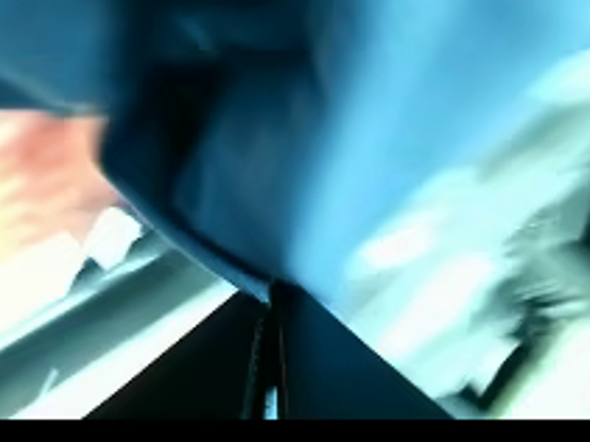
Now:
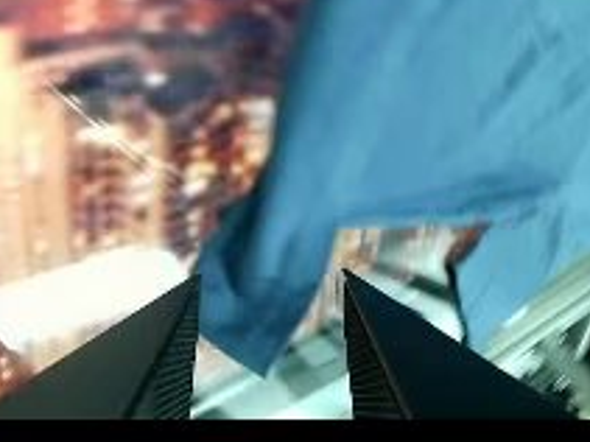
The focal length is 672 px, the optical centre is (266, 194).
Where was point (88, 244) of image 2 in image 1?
out of view
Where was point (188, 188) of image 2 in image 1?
out of view
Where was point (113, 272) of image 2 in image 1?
out of view
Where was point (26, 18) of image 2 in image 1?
out of view
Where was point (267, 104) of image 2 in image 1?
out of view
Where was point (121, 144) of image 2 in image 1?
out of view
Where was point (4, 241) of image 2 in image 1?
out of view
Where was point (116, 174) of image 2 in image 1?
out of view
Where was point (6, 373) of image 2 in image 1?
out of view
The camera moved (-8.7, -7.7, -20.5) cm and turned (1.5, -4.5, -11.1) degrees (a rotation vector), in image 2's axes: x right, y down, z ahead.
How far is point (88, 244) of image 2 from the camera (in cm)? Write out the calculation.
In image 1: out of view, so can't triangulate
Depth ≈ 26.4 cm
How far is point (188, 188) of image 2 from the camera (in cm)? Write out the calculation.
In image 1: out of view, so can't triangulate
Depth ≈ 28.2 cm
